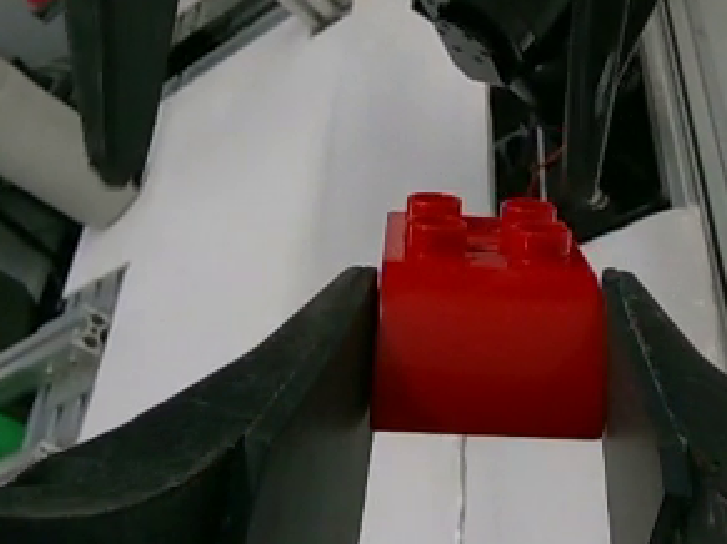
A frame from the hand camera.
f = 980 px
Now find how far pixel 203,430 is from pixel 308,260. Measure in centimetres. -> 59.7
What distance separates pixel 233,530 from the camera? Measure in centimetres. -> 7.8
distance camera pixel 680,442
Measure in centimetres. -> 8.1
i need the depth for pixel 131,472
Measure in centimetres. -> 7.9
Let me know the depth of pixel 308,260. Measure in centimetres. -> 68.6
In this image, is pixel 383,116 over 120cm away from the camera? -> No
Determine whether pixel 398,315 is located at a distance greater than 30cm from the camera. -> No
Tell me the distance from the viewpoint to pixel 203,430. Measure in centimetres. -> 9.0
